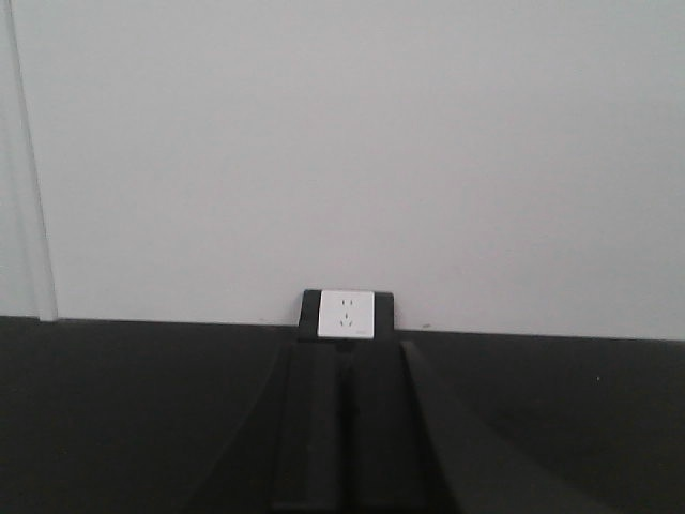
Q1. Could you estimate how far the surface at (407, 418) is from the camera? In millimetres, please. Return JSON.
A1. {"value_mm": 90}

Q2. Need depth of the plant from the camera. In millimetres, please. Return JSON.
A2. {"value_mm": null}

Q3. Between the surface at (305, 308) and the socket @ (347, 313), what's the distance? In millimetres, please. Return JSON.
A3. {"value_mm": 68}

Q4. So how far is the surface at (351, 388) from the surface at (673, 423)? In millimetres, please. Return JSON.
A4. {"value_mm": 706}

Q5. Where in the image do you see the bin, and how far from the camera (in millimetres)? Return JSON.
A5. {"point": null, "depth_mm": null}

